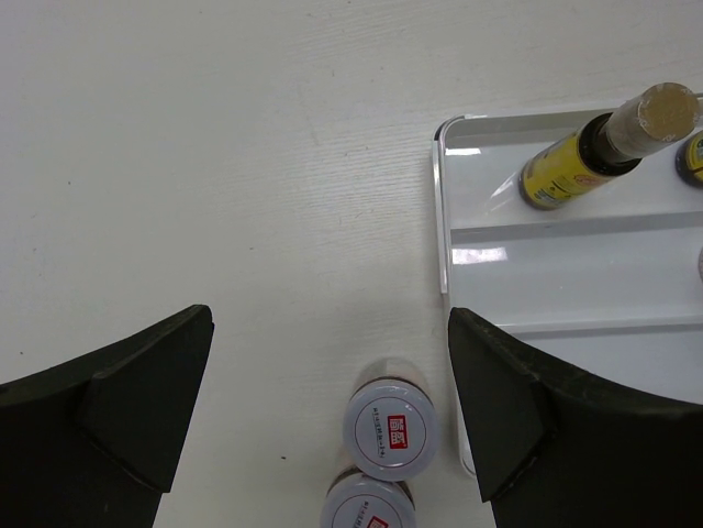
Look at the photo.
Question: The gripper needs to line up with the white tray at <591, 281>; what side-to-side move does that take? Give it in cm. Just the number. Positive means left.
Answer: -20.3

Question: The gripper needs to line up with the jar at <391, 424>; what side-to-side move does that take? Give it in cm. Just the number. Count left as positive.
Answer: -3.5

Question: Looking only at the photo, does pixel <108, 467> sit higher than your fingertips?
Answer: no

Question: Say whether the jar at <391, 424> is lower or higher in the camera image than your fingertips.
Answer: lower

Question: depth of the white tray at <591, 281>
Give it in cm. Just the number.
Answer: 34.2

